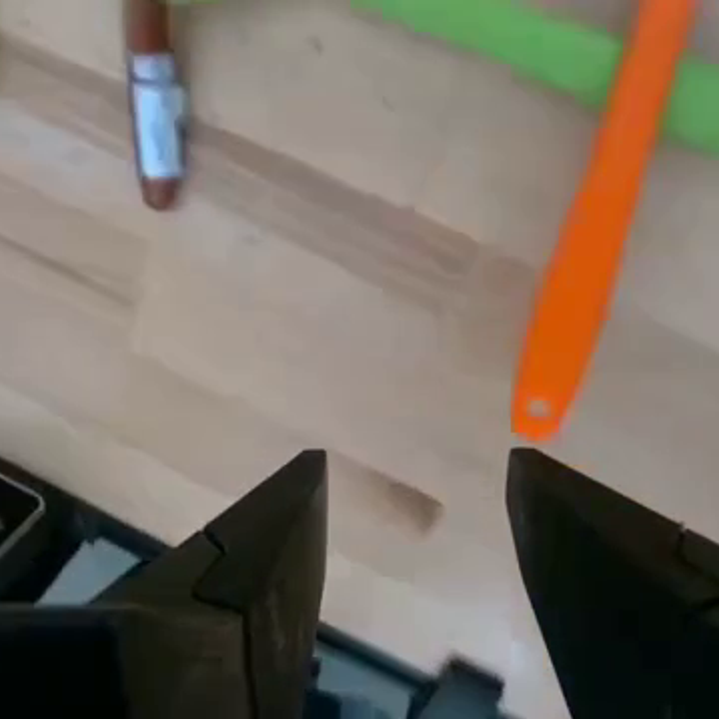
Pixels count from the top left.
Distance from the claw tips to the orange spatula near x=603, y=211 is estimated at 3 in.
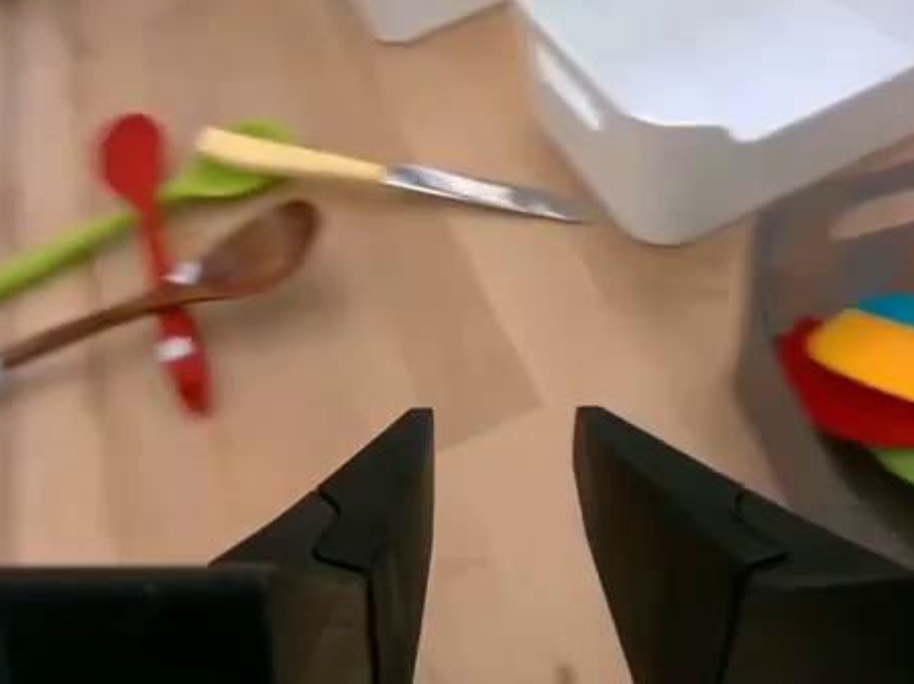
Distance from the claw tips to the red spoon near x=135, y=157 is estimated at 14 in.
